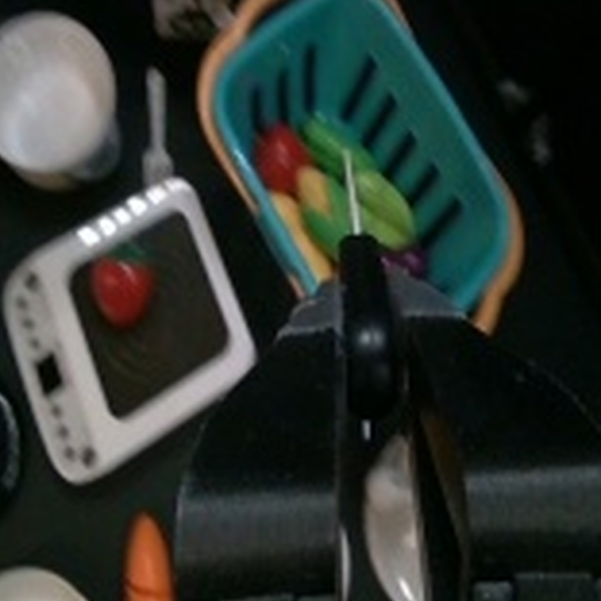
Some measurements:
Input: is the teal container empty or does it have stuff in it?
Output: It has colorful toy produce in it.
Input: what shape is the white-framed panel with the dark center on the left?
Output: Square with rounded corners
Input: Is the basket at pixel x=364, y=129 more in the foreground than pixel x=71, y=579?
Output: no
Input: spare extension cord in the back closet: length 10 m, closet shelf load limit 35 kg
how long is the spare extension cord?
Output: The spare extension cord is 10 m long.
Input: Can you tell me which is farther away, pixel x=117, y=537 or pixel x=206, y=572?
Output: Pixel x=117, y=537, it's more distant.
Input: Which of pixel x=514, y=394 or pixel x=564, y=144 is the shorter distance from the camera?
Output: It looks like pixel x=514, y=394 is nearer.
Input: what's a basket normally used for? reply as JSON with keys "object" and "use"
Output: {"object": "basket", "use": "holding and carrying items"}
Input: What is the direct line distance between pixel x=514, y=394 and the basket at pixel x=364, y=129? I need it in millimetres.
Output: roughly 549 mm
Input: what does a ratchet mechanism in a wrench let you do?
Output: It lets you keep turning a fastener one way without taking the wrench off to reset it.
